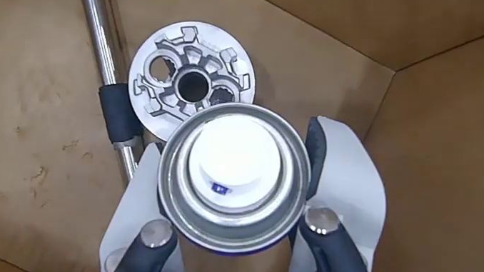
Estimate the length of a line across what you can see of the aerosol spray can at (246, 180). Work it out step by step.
True size ~ 4.1 cm
Edges: (160, 166), (306, 190)
Size in pixels = sqrt((306 - 160)**2 + (190 - 166)**2) = 148 px
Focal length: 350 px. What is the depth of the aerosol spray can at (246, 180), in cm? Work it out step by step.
Distance = focal length * true size / size in pixels = 350 * 4.1 / 148 = 9.7 cm
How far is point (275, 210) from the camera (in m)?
0.094
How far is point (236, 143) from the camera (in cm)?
9.2
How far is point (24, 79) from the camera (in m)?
0.210
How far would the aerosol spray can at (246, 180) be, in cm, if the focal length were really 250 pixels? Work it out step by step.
Distance = focal length * true size / size in pixels = 250 * 4.1 / 148 = 6.9 cm
